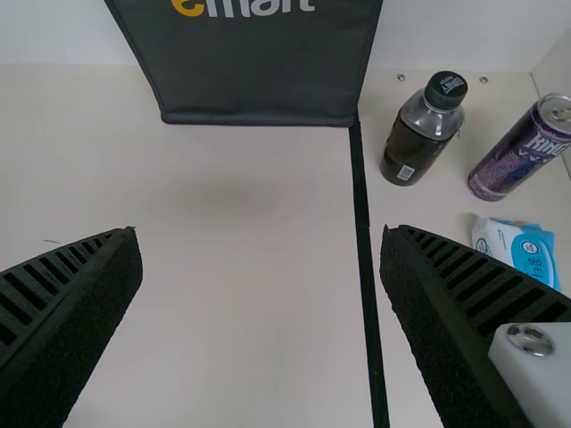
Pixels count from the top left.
> Before I do anything, I need to know how wide the dark bottle at (x=429, y=119) is. In cm, please.
6.7 centimeters
> Depth estimate for the purple can at (x=540, y=135), please. In cm, please.
37.1 centimeters
